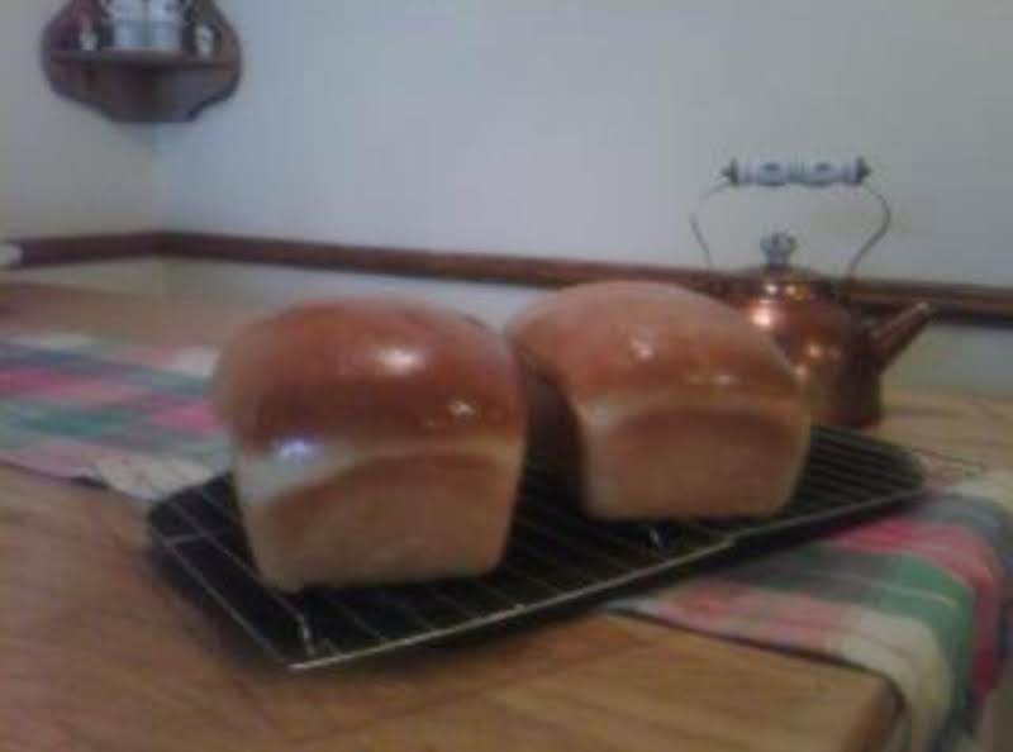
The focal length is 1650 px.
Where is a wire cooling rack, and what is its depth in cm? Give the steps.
Pixel: (528, 561)
Endpoints: (212, 599), (927, 485)
Apparent size = sqrt((927 - 212)^2 + (599 - 485)^2) = 724 px
True size: about 34.4 cm
Distance from the camera = focal length * true size / apparent size = 1650 * 34.4 / 724 = 78.4 cm
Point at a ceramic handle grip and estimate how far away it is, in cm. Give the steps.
Pixel: (797, 172)
Endpoints: (722, 174), (871, 171)
Apparent size = sqrt((871 - 722)^2 + (174 - 171)^2) = 149 px
True size: about 10.9 cm
Distance from the camera = focal length * true size / apparent size = 1650 * 10.9 / 149 = 120.7 cm
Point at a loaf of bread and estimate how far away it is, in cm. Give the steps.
Pixel: (374, 442)
Endpoints: (217, 399), (515, 482)
Apparent size = sqrt((515 - 217)^2 + (482 - 399)^2) = 309 px
True size: about 14.2 cm
Distance from the camera = focal length * true size / apparent size = 1650 * 14.2 / 309 = 75.8 cm
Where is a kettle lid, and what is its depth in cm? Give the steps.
Pixel: (781, 274)
Endpoints: (742, 270), (833, 285)
Apparent size = sqrt((833 - 742)^2 + (285 - 270)^2) = 92 px
True size: about 6.3 cm
Distance from the camera = focal length * true size / apparent size = 1650 * 6.3 / 92 = 113.0 cm
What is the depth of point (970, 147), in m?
1.391
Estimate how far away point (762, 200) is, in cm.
152.0
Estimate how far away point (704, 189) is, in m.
1.558
